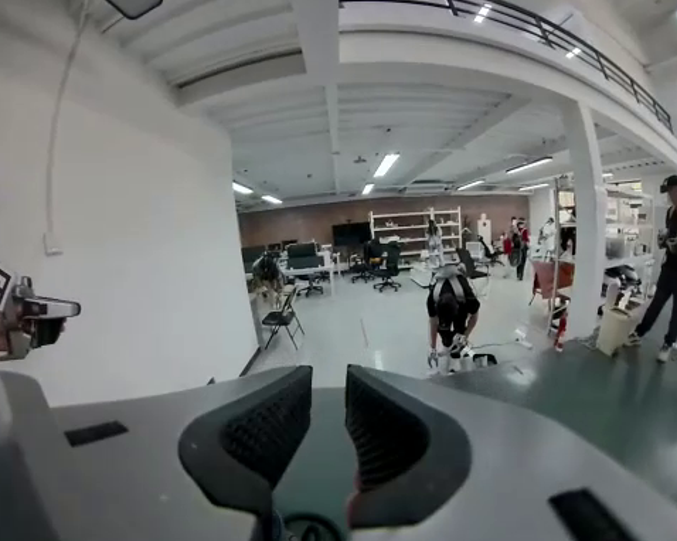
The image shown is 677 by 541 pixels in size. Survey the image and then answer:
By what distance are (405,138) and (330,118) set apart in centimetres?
154.6

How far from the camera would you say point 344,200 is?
497.3 cm

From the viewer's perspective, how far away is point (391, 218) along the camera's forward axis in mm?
5160

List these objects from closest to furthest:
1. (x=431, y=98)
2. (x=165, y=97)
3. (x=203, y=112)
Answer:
(x=165, y=97)
(x=203, y=112)
(x=431, y=98)

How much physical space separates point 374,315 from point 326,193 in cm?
324.7

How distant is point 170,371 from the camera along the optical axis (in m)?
1.17

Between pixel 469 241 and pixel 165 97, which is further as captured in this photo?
pixel 469 241

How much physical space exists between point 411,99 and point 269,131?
70.17 inches

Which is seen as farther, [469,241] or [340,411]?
[469,241]

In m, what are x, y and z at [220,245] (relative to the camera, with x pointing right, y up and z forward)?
(-1.214, 0.249, 2.014)

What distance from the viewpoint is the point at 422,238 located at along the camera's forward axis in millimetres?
5200

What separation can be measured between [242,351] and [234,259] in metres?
1.07

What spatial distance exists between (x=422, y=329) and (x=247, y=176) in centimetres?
428.7

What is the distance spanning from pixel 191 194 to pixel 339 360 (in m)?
2.34

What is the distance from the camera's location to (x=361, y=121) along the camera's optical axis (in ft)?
7.92

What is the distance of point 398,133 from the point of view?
2.80m

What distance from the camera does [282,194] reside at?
5.05 metres

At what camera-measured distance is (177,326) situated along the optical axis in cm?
131.5

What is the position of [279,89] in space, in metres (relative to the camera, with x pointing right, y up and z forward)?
(-0.555, 1.741, 1.638)

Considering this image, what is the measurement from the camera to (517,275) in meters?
4.55

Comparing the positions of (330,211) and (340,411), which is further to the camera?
(330,211)

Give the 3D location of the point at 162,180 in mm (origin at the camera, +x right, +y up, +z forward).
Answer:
(-1266, 640, 1193)

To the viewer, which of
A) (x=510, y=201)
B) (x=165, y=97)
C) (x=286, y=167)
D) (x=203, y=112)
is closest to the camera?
(x=165, y=97)
